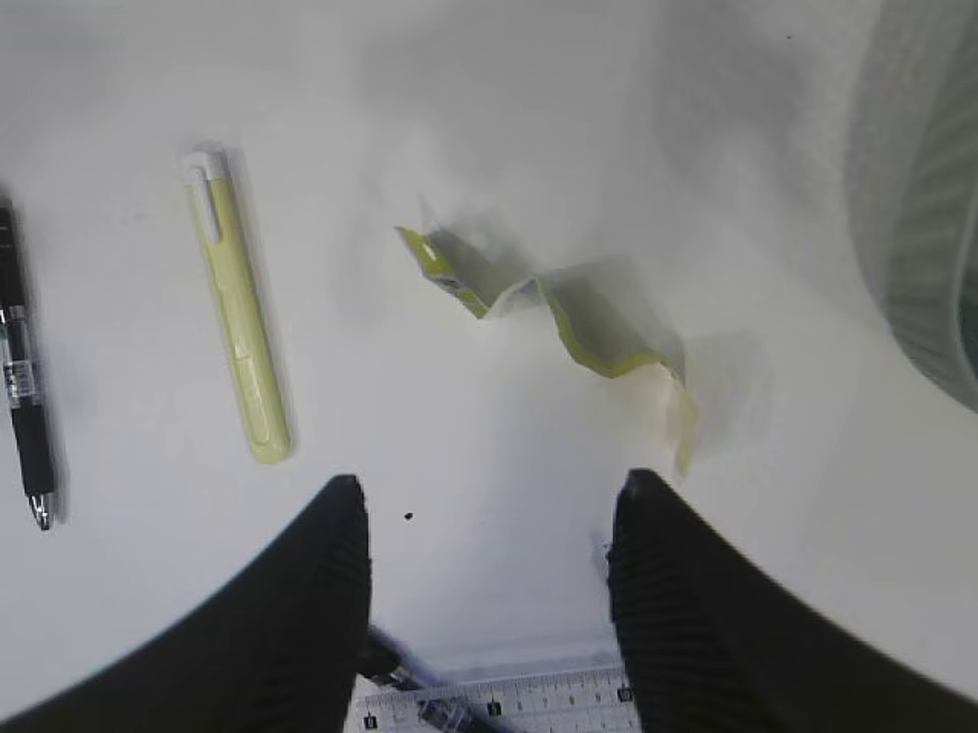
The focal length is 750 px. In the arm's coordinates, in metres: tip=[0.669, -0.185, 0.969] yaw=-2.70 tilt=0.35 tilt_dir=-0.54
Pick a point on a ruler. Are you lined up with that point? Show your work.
Ruler: pixel (505, 701)
Going straight down, the gripper lands at: (563, 346)
Error right in the image ≈ -0.020 m
Error up in the image ≈ -0.136 m
Image right, in the arm's axes = (cos(yaw), sin(yaw)) = (cos(-2.70), sin(-2.70)) = (-0.904, -0.427)
Image up, in the arm's axes = (-sin(yaw), cos(yaw)) = (0.427, -0.904)
Move = error right × image right + error up × image up = -0.020 × (-0.904, -0.427) + (-0.136) × (0.427, -0.904) = (-0.040, 0.131) m
New position = tip + move = (0.669, -0.185) + (-0.040, 0.131) = (0.629, -0.054) m
Distance to move = √((-0.040)² + 0.131²) = 0.137 m
Lined up (within 0.02 m)? 0.137 ≥ 0.02, so no
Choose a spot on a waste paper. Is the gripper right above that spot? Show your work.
Waste paper: pixel (550, 306)
Going straight down, the gripper lands at: (563, 346)
Error right in the image ≈ -0.004 m
Error up in the image ≈ 0.014 m
Image right, in the arm's axes = (cos(yaw), sin(yaw)) = (cos(-2.70), sin(-2.70)) = (-0.904, -0.427)
Image up, in the arm's axes = (-sin(yaw), cos(yaw)) = (0.427, -0.904)
Move = error right × image right + error up × image up = -0.004 × (-0.904, -0.427) + 0.014 × (0.427, -0.904) = (0.010, -0.011) m
New position = tip + move = (0.669, -0.185) + (0.010, -0.011) = (0.679, -0.196) m
Distance to move = √(0.010² + (-0.011)²) = 0.015 m
Lined up (within 0.02 m)? 0.015 < 0.02, so yes
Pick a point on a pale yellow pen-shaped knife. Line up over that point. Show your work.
Pale yellow pen-shaped knife: pixel (237, 322)
Going straight down, the gripper lands at: (563, 346)
Error right in the image ≈ -0.133 m
Error up in the image ≈ 0.006 m
Image right, in the arm's axes = (cos(yaw), sin(yaw)) = (cos(-2.70), sin(-2.70)) = (-0.904, -0.427)
Image up, in the arm's axes = (-sin(yaw), cos(yaw)) = (0.427, -0.904)
Move = error right × image right + error up × image up = -0.133 × (-0.904, -0.427) + 0.006 × (0.427, -0.904) = (0.123, 0.051) m
New position = tip + move = (0.669, -0.185) + (0.123, 0.051) = (0.792, -0.134) m
Distance to move = √(0.123² + 0.051²) = 0.133 m
Lined up before moving (within 0.02 m)? 0.133 ≥ 0.02, so no
